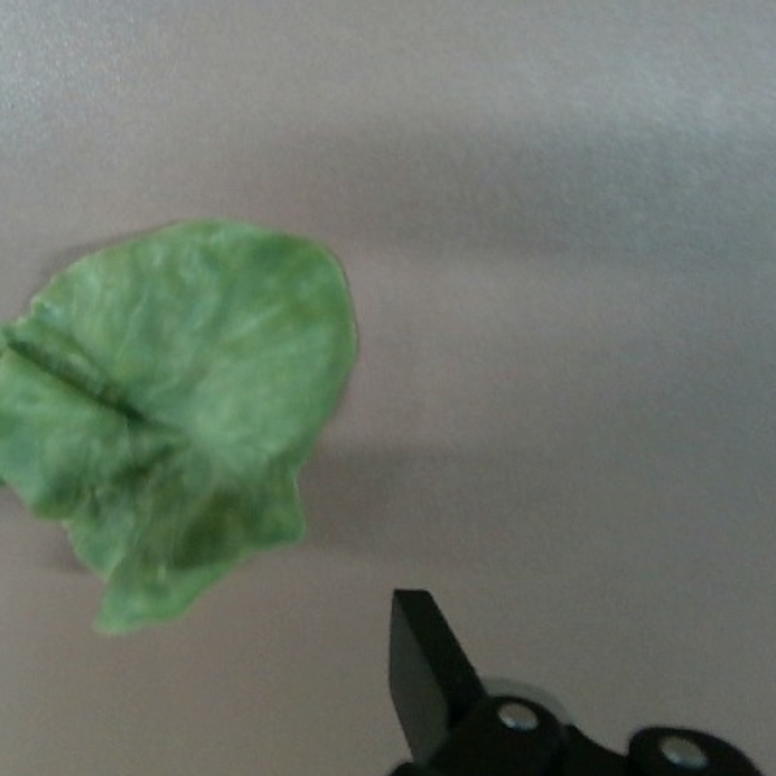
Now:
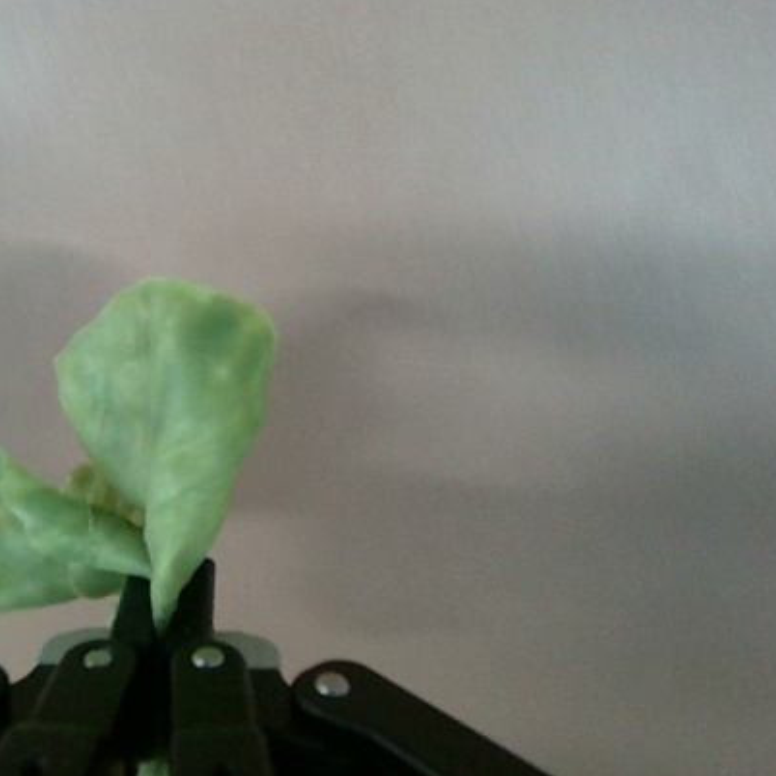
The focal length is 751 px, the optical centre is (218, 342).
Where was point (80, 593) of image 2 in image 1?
moved
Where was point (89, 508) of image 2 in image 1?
moved
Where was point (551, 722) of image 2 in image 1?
out of view
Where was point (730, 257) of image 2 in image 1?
out of view
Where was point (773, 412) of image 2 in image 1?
out of view
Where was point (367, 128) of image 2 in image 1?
[596, 323]
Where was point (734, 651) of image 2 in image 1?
out of view
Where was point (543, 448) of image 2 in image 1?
out of view
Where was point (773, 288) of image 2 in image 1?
out of view
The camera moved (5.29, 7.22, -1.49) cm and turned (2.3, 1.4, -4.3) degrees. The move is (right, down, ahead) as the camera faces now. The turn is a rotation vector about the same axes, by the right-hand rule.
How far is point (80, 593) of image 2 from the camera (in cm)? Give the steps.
In image 1: it moved, so can't triangulate
Estimated depth: about 15.5 cm
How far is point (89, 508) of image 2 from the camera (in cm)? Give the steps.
In image 1: it moved, so can't triangulate
Estimated depth: about 15.0 cm
